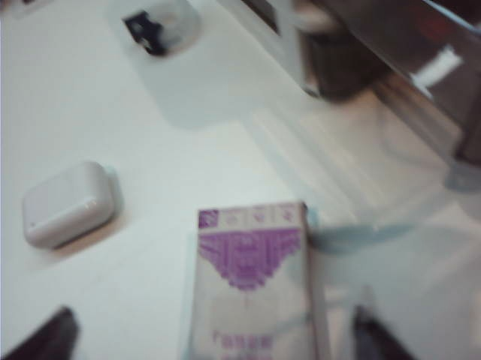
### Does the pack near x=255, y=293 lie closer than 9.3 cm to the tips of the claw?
yes

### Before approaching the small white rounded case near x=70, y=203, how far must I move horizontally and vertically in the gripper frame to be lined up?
left 9.4 cm, then down 2.9 cm

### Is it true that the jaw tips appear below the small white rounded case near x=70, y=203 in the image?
yes

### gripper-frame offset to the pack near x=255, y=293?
right 1.2 cm, then down 3.0 cm, then forward 3.6 cm

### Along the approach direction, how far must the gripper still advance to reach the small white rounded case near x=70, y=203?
10.2 cm

